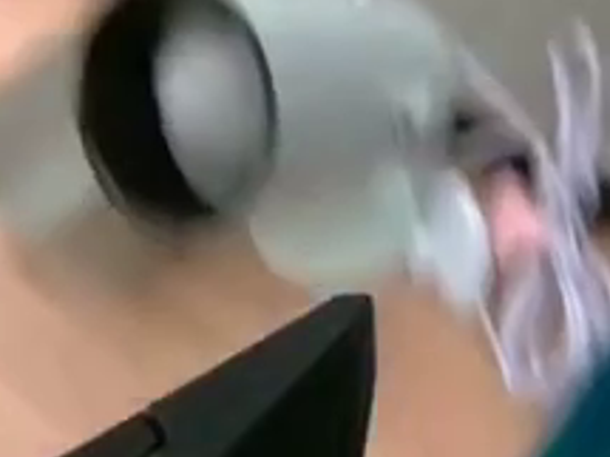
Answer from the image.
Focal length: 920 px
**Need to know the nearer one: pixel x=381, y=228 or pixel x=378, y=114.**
pixel x=378, y=114

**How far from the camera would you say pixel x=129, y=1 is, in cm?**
40.6

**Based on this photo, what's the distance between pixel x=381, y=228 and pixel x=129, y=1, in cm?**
15.7

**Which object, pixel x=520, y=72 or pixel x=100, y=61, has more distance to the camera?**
pixel x=520, y=72

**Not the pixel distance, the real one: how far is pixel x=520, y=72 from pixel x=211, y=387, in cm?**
167.0

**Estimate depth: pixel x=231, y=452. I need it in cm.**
7.2

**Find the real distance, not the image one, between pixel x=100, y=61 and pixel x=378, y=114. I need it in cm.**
11.8

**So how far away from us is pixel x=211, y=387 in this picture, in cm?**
8.4

